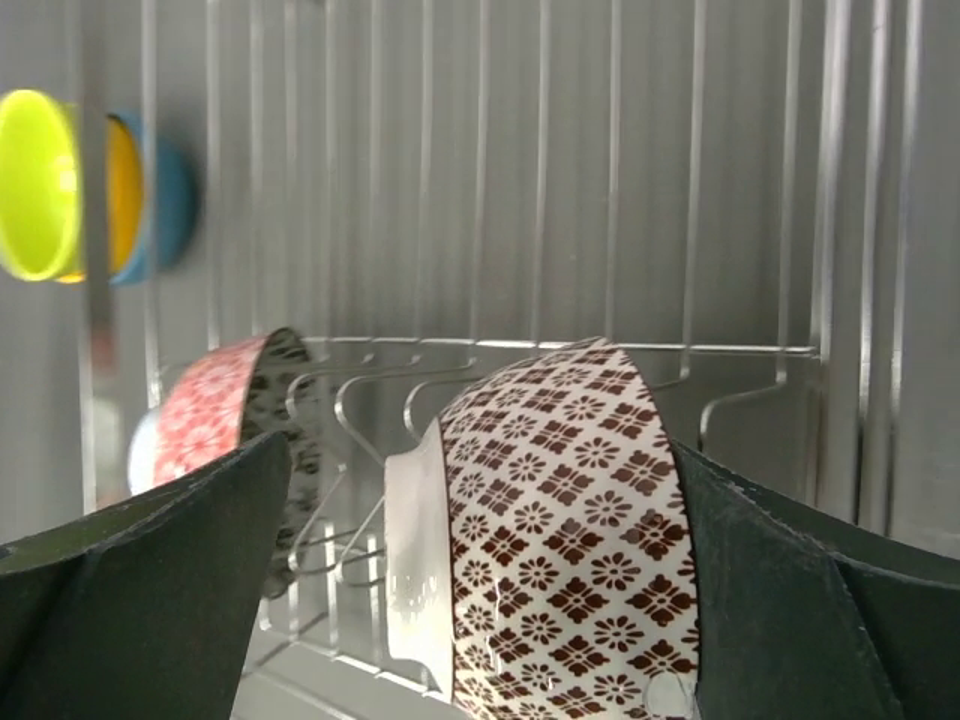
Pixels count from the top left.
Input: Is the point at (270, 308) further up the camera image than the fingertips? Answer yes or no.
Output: Yes
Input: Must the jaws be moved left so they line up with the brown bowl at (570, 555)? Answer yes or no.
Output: No
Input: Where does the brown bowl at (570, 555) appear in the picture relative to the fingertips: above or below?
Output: Below
